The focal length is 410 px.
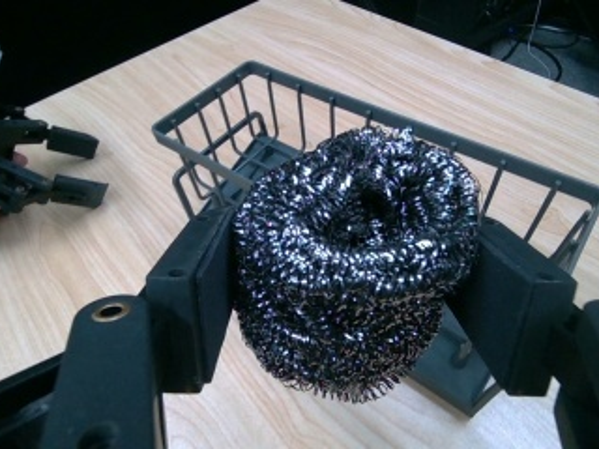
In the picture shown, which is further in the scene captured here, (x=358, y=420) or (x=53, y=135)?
(x=53, y=135)

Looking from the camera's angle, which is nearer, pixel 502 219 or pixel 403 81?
pixel 502 219

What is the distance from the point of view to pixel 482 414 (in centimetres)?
22.3

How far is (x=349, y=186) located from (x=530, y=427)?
0.687ft

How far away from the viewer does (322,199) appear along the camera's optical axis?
0.282 ft

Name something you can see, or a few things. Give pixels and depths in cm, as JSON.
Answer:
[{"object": "basket", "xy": [201, 156], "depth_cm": 22.7}, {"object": "round steel-wool scourer", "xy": [358, 260], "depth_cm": 7.3}]

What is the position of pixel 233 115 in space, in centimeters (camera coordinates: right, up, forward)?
(-6.8, 11.2, 41.8)

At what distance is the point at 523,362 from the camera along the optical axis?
73mm

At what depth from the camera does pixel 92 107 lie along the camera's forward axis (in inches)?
17.77

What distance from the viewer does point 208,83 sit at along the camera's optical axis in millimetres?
460

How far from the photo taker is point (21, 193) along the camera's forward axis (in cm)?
29.1

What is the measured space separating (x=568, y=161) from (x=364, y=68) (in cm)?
22.6

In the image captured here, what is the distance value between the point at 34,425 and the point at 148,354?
22 millimetres

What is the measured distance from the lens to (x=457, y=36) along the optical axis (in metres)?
1.436

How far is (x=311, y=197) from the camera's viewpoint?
0.282 ft

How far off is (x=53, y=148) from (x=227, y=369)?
0.266 m

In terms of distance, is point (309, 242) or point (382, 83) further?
point (382, 83)

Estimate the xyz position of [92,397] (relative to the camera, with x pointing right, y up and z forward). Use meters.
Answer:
(-0.026, -0.022, 0.051)
